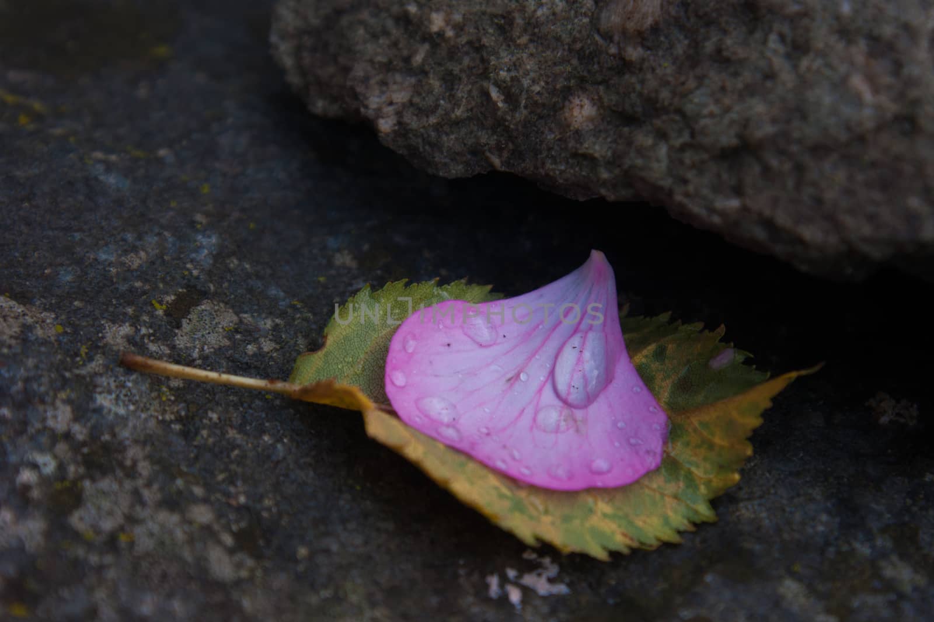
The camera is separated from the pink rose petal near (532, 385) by 9.8 cm.
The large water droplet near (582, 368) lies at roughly 10.0 cm from the camera.
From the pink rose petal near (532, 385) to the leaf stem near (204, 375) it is 2.9 cm.
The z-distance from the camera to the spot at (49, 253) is 10.2 cm.
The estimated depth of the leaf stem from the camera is 9.4 cm.
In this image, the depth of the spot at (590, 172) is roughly 10.1 cm.
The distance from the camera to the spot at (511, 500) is 8.8 cm.
